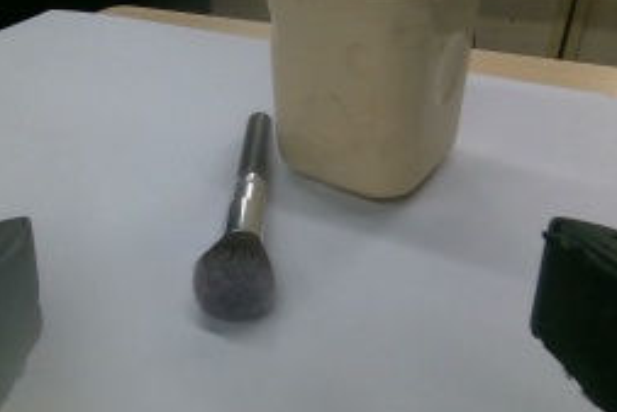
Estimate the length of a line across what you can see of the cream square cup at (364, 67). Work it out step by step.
Real span ≈ 9.8 cm
Edges: (271, 61), (468, 74)
Apparent span = √((468 − 271)² + (74 − 61)²) = 197 px
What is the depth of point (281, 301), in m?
0.226
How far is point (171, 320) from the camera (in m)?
0.223
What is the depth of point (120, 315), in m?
0.229
